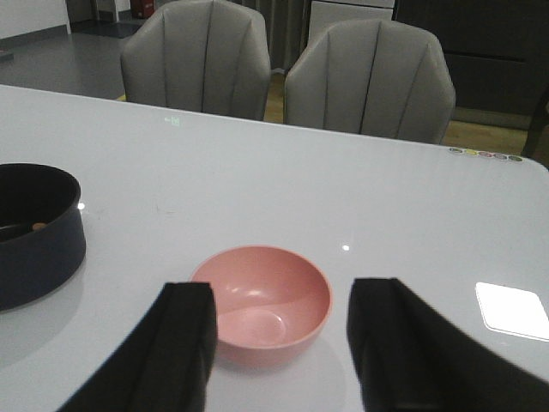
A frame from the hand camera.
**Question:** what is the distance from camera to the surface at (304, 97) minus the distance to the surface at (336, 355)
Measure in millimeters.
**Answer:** 850 mm

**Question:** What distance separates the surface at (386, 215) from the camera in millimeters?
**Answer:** 635 mm

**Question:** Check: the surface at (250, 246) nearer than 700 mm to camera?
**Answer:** yes

